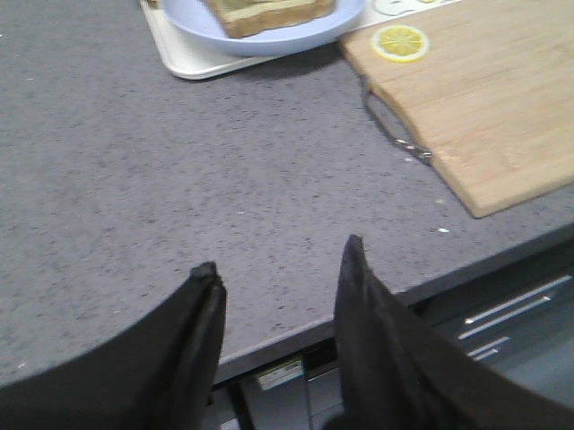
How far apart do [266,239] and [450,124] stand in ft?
0.610

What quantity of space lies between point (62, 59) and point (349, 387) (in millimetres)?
505

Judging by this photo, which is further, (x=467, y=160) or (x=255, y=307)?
(x=467, y=160)

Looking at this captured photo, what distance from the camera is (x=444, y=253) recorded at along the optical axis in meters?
0.327

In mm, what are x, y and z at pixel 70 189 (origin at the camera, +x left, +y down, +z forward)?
(187, -5, 382)

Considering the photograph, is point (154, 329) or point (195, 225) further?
point (195, 225)

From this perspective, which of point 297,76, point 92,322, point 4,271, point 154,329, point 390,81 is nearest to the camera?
point 154,329

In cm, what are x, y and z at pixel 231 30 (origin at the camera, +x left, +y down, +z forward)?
(5.6, -16.7, 44.5)

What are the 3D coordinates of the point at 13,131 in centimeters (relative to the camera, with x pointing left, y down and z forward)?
(26.4, -6.2, 42.7)

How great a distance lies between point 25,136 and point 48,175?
62mm

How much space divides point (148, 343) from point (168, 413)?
1.2cm

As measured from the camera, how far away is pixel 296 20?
463 mm

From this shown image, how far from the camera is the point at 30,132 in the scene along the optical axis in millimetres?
425

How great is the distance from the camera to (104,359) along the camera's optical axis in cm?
7.2

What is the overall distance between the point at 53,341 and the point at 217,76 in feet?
0.944

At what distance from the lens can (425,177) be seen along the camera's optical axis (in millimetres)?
367

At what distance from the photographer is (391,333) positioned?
8.3cm

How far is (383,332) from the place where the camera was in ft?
0.286

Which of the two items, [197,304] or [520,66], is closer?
[197,304]

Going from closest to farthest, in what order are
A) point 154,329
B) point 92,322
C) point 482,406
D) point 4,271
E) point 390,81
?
1. point 482,406
2. point 154,329
3. point 92,322
4. point 4,271
5. point 390,81

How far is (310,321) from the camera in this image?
11.96 inches

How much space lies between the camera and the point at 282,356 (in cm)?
31.4

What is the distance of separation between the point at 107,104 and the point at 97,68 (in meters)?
0.062
